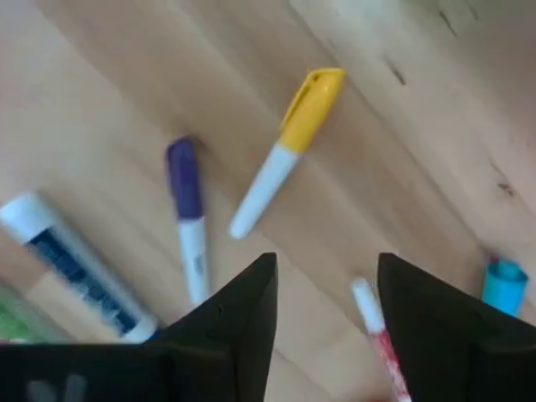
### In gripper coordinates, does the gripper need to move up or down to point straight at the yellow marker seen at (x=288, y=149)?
Up.

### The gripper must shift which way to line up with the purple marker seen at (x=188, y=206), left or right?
Left.

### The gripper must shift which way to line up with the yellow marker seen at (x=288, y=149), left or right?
Left.

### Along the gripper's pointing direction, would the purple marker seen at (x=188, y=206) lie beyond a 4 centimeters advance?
Yes.

